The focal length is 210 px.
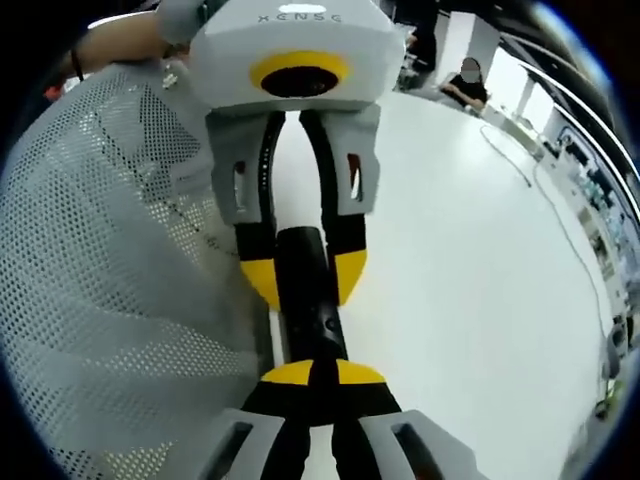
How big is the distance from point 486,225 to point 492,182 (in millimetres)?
157

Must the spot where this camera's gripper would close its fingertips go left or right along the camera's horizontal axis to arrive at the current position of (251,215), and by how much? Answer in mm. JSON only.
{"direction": "left", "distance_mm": 49}

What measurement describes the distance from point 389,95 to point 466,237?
0.566 metres

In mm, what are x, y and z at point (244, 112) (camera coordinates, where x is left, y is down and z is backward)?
(37, -71, -80)

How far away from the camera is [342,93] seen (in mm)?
66

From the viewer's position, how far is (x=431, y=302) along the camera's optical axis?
16.4cm

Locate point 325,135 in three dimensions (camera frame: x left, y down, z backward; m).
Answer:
(-0.003, -0.066, -0.101)

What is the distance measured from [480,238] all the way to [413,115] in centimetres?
38.8

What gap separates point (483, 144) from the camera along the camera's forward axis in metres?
0.393

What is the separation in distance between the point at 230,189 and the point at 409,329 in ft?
0.523

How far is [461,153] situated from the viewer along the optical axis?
0.324 m

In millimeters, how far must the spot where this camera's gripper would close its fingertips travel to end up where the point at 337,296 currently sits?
35

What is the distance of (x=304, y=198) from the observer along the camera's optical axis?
0.216 meters

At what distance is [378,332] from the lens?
5.91 inches

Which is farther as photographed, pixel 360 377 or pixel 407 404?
pixel 407 404

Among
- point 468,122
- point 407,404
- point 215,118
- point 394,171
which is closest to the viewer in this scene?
point 215,118

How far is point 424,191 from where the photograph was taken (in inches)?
9.39

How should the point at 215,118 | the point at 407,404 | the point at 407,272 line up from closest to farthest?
the point at 215,118 < the point at 407,404 < the point at 407,272

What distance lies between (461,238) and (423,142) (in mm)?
227

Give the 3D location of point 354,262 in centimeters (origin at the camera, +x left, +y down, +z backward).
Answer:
(-2.2, 0.3, -13.3)

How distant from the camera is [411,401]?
0.399 feet

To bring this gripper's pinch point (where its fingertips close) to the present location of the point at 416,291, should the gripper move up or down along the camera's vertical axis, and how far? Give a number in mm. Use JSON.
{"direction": "up", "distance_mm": 27}

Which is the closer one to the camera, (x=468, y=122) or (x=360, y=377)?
(x=360, y=377)

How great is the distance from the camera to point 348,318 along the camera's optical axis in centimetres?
15.5

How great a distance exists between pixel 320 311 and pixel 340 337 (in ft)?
0.074

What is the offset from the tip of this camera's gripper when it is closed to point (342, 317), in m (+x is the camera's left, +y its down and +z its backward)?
(-0.005, -0.010, -0.028)

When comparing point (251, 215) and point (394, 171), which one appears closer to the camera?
point (251, 215)
